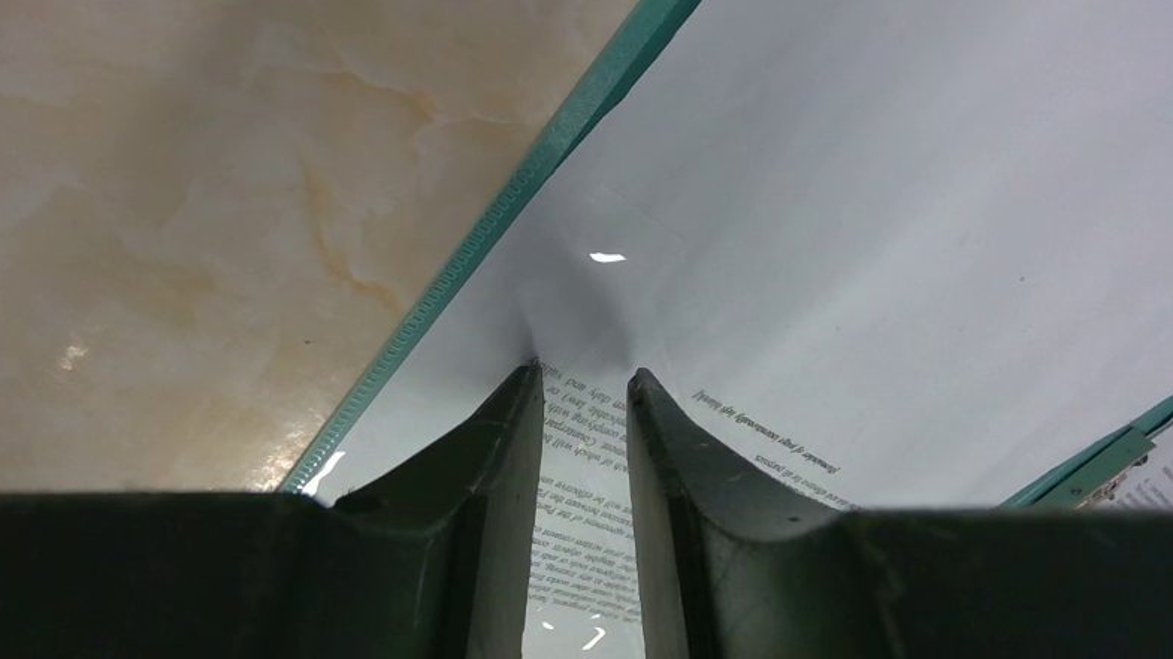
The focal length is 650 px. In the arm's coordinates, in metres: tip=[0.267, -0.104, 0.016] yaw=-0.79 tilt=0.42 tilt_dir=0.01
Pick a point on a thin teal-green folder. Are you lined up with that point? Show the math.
Thin teal-green folder: at (1093, 468)
Where the gripper would land: (570, 367)
Offset right in the picture ~ 0.222 m
Offset up in the picture ~ -0.102 m
Picture right, in the arm's axes = (cos(yaw), sin(yaw)) = (cos(-0.79), sin(-0.79)) = (0.704, -0.710)
Picture up, in the arm's axes = (-sin(yaw), cos(yaw)) = (0.710, 0.704)
Move = offset right * picture right + offset up * picture up = 0.222 * (0.704, -0.710) + (-0.102) * (0.710, 0.704) = (0.084, -0.229) m
Target = tip + move = (0.267, -0.104) + (0.084, -0.229) = (0.351, -0.333) m
Distance to move = sqrt(0.084**2 + (-0.229)**2) = 0.244 m
Lined up (within 0.02 m)? 0.244 >= 0.02, so no
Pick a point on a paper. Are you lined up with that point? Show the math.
Paper: at (864, 229)
Where the gripper would land: (570, 367)
Offset right in the picture ~ 0.073 m
Offset up in the picture ~ 0.027 m
Picture right, in the arm's axes = (cos(yaw), sin(yaw)) = (cos(-0.79), sin(-0.79)) = (0.704, -0.710)
Picture up, in the arm's axes = (-sin(yaw), cos(yaw)) = (0.710, 0.704)
Move = offset right * picture right + offset up * picture up = 0.073 * (0.704, -0.710) + 0.027 * (0.710, 0.704) = (0.071, -0.033) m
Target = tip + move = (0.267, -0.104) + (0.071, -0.033) = (0.338, -0.137) m
Distance to move = sqrt(0.071**2 + (-0.033)**2) = 0.078 m
Lined up (within 0.02 m)? 0.078 >= 0.02, so no
